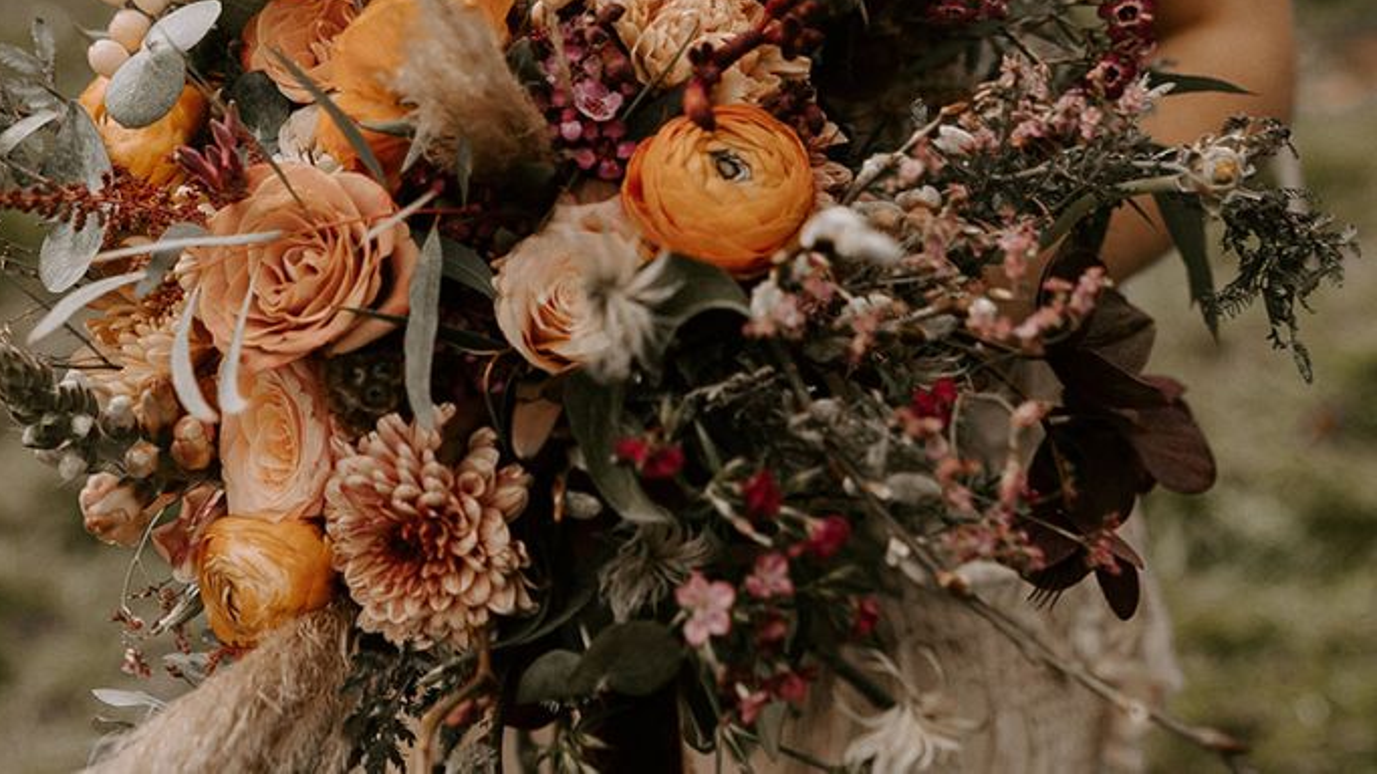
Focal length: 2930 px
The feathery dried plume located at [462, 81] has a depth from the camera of 87.7cm.
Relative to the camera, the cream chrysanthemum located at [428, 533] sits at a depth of 91.3cm.
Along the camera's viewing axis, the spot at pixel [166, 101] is 94.8cm out.
